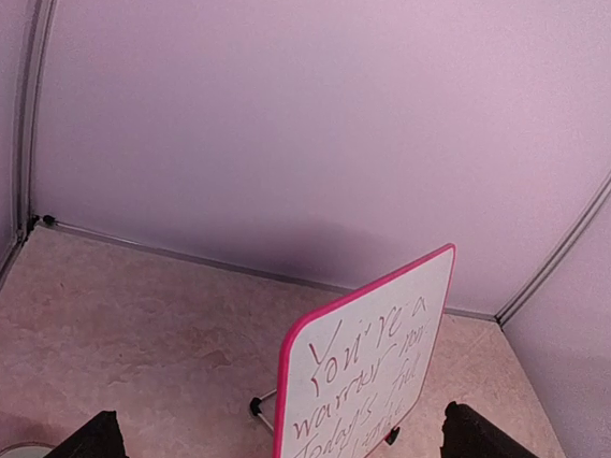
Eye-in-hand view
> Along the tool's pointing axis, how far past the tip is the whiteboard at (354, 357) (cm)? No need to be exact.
19 cm or so.
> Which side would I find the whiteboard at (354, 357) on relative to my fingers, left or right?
For the whiteboard at (354, 357), it's right.
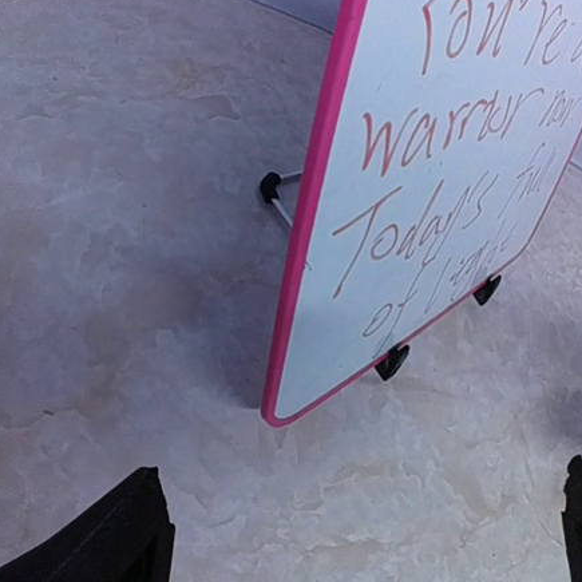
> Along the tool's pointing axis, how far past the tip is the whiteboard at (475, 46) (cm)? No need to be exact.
14 cm or so.
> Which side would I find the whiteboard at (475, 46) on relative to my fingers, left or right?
For the whiteboard at (475, 46), it's right.
